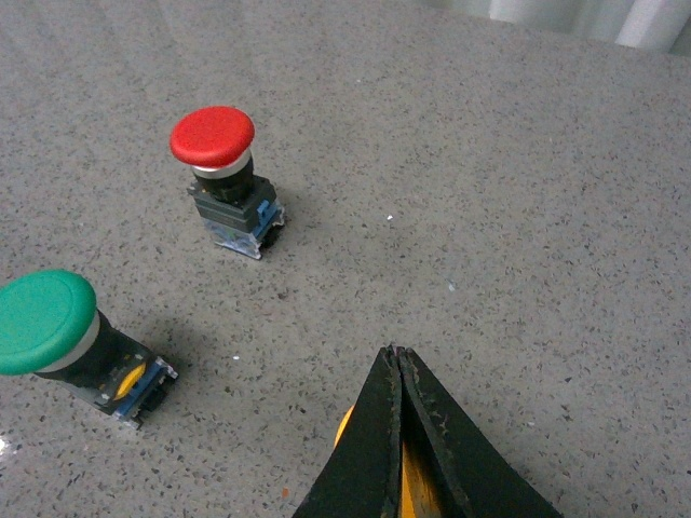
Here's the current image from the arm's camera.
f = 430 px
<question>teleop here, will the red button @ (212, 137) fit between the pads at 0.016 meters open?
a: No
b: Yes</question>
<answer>a</answer>
